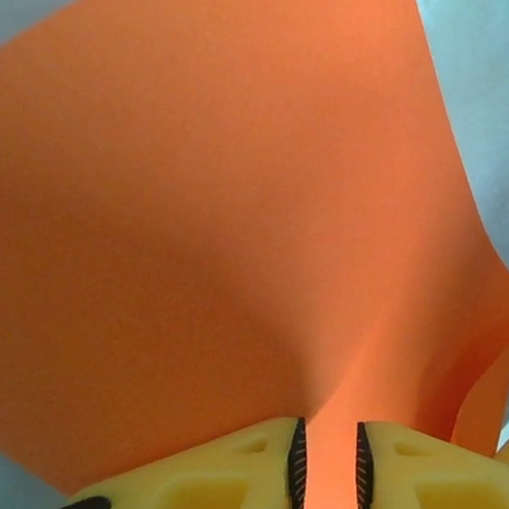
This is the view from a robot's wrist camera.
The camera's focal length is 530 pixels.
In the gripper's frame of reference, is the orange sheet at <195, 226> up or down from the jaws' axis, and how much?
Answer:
4.0 cm up
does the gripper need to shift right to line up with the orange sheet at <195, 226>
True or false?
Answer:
False
